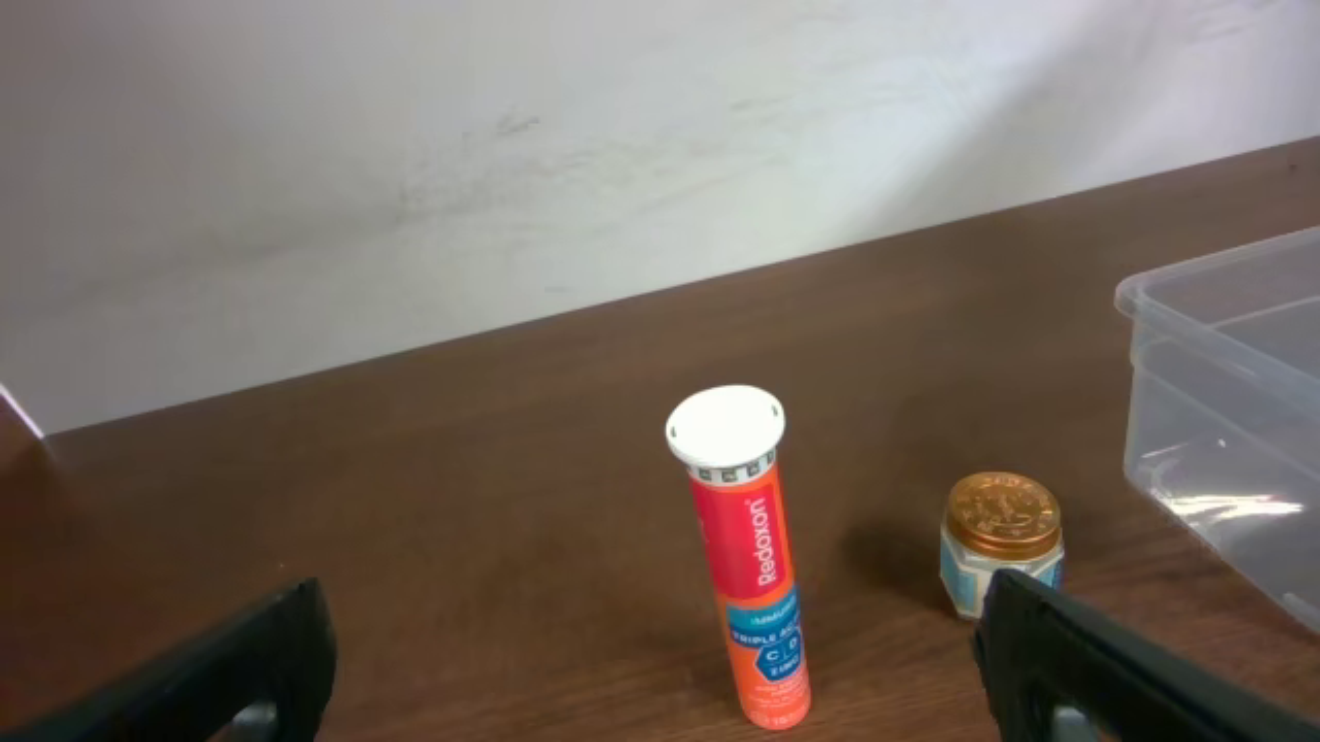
Question: Is the container located at (1222, 456) closest to the right or left edge of the photo?
Answer: Right

Question: Suppose a toy car drives from the container located at (1222, 456) straight to the photo's left side. Does it have to cross the middle of the photo?
Answer: Yes

